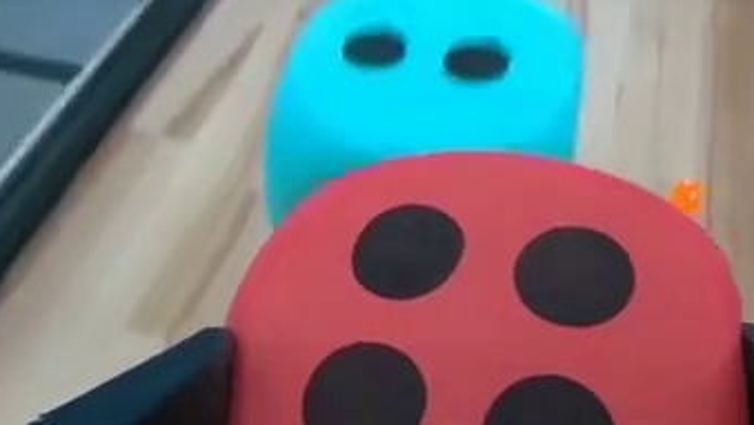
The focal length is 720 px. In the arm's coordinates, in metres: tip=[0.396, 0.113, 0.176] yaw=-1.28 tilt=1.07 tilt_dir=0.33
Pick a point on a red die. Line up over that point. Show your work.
Red die: pixel (483, 381)
Where the gripper would land: (486, 354)
Error right in the image ~ -0.001 m
Error up in the image ~ -0.011 m
Image right, in the arm's axes = (cos(yaw), sin(yaw)) = (cos(-1.28), sin(-1.28)) = (0.287, -0.958)
Image up, in the arm's axes = (-sin(yaw), cos(yaw)) = (0.958, 0.287)
Move = error right * image right + error up * image up = -0.001 * (0.287, -0.958) + (-0.011) * (0.958, 0.287) = (-0.011, -0.002) m
Target = tip + move = (0.396, 0.113) + (-0.011, -0.002) = (0.385, 0.111) m
Length of the move = sqrt((-0.011)**2 + (-0.002)**2) = 0.011 m
Lined up already (within 0.02 m)? 0.011 < 0.02, so yes
